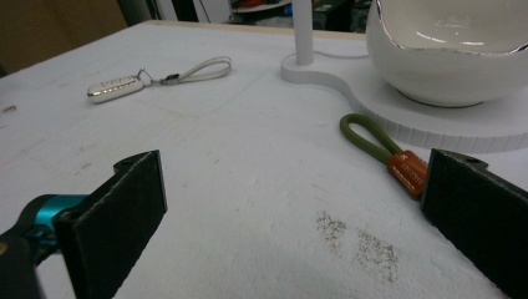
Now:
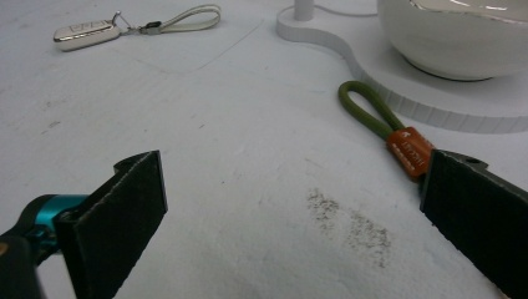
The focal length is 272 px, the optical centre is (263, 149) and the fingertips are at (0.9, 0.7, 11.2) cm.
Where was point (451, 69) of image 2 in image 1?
[441, 97]
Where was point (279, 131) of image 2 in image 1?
[287, 161]
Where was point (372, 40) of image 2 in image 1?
[368, 77]
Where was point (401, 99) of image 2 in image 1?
[398, 126]
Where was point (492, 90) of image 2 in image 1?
[481, 113]
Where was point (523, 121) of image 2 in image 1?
[514, 139]
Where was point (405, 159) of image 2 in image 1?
[405, 179]
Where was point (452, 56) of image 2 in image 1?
[438, 86]
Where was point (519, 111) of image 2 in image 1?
[510, 130]
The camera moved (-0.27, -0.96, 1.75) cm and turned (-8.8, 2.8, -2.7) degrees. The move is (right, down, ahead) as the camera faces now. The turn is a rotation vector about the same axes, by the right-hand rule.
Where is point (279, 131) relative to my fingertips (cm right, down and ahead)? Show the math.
Same point in image 1: (287, 161)
Lens distortion: small
With the camera's turn undone = (287, 161) rotated by (8.8, -2.8, 2.7) degrees = (274, 120)
Shift in y = 120 - 131 = -11 px
Pixels from centre = 120 - 149 = -29 px
Depth = (focal length × move down - pixels from centre × move ahead) / shift = (272 × (-0.96) - (-29) × 1.75) / (-11) = (-261.12 - (-50.75)) / (-11) = -210.37 / (-11) = 19.1 cm
Right of the camera = (x - centre x) × depth / focal length = (279 - 263) × 19.1 / 272 = 1.1 cm
Down from the camera = (y - centre y) × depth / focal length = (131 - 149) × 19.1 / 272 = -1.3 cm
Offset = (right, down, depth) - fingertips = (1.1, -1.3, 19.1) - (0.9, 0.7, 11.2) = (0.2, -2.0, 7.9) cm
Would closing now pinch that exact spot? no
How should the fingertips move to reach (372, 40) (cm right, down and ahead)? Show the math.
Same point in image 1: (368, 77)
Lens distortion: small
With the camera's turn undone = (368, 77) rotated by (8.8, -2.8, 2.7) degrees = (362, 37)
Shift in x = 362 - 372 = -10 px
Pixels from centre = 362 - 263 = 99 px
Depth = (focal length × move right - pixels from centre × move ahead) / shift = (272 × (-0.27) - 99 × 1.75) / (-10) = (-73.44 - 173.25) / (-10) = -246.69 / (-10) = 24.7 cm
Right of the camera = (x - centre x) × depth / focal length = (372 - 263) × 24.7 / 272 = 9.9 cm
Down from the camera = (y - centre y) × depth / focal length = (40 - 149) × 24.7 / 272 = -9.9 cm
Offset = (right, down, depth) - fingertips = (9.9, -9.9, 24.7) - (0.9, 0.7, 11.2) = (9.0, -10.6, 13.5) cm
Would closing now pinch that exact spot? no
